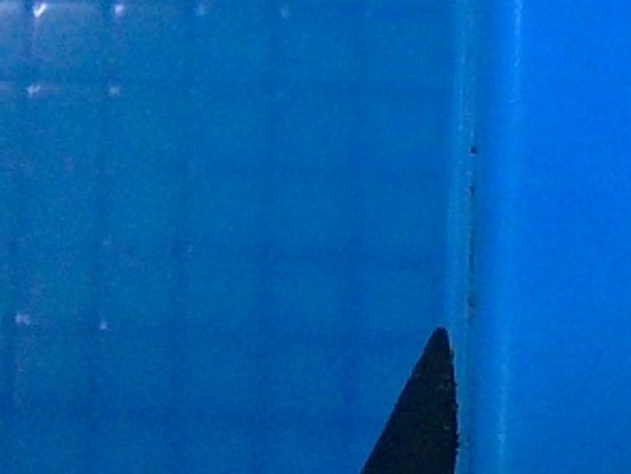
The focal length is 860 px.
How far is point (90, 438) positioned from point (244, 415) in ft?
0.132

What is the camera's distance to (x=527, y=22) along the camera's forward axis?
0.195ft

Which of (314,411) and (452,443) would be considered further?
(314,411)

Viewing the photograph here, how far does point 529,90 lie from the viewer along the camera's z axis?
0.060 metres

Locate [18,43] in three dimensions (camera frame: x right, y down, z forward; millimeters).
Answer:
(-78, -52, 233)

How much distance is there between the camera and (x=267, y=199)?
0.226 metres

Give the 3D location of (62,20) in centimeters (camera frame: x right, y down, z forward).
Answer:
(-6.6, -5.8, 23.1)

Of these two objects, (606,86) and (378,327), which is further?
(378,327)

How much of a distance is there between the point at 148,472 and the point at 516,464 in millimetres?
186

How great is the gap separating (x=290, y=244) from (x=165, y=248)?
1.29 inches

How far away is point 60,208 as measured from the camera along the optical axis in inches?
9.22

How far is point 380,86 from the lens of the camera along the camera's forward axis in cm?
22.0

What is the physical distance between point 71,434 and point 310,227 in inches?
3.22

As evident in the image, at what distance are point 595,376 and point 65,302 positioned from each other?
0.194m

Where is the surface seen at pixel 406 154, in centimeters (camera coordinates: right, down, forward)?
(2.4, -2.1, 22.0)

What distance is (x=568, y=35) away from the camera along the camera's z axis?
0.059 meters

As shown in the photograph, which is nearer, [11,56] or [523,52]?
[523,52]

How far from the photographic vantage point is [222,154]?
227mm

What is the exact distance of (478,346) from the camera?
0.064 meters

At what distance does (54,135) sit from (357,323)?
94 millimetres

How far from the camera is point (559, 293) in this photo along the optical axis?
6.1 cm
